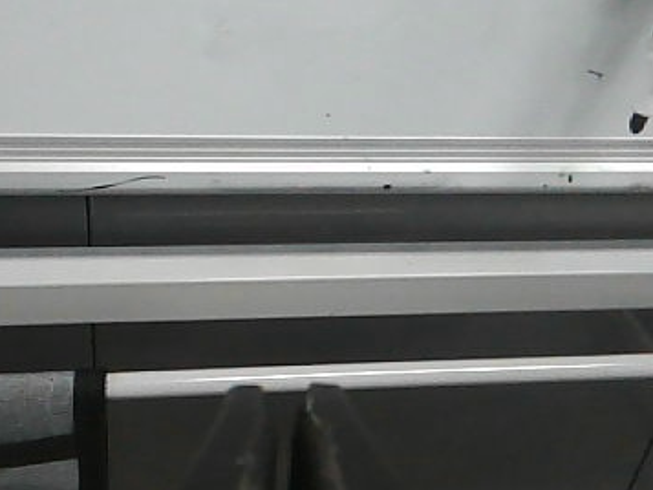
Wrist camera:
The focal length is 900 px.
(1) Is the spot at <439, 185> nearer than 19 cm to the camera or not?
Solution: no
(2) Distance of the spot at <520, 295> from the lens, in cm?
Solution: 33.5 cm
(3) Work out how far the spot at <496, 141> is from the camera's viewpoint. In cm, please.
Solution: 29.5 cm
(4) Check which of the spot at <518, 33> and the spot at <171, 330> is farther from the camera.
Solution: the spot at <171, 330>
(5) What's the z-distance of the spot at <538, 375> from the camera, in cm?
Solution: 37.3 cm
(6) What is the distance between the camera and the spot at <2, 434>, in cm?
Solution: 33.3 cm
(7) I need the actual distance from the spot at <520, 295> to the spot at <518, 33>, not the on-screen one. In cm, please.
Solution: 10.5 cm
